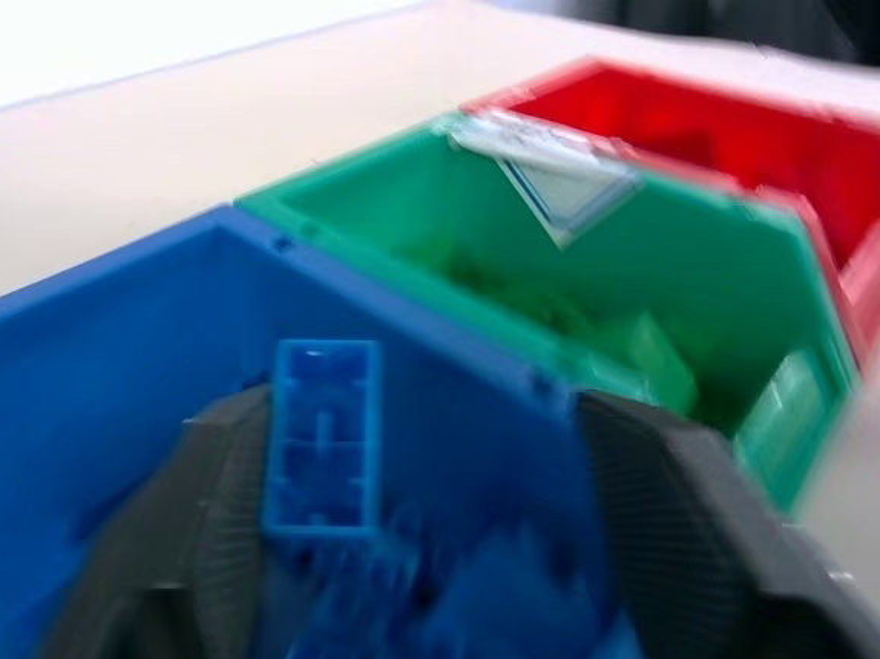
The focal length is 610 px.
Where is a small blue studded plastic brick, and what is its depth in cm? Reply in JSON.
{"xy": [322, 474], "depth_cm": 11.5}
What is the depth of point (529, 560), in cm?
14.8
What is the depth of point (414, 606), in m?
0.151
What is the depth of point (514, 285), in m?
0.268
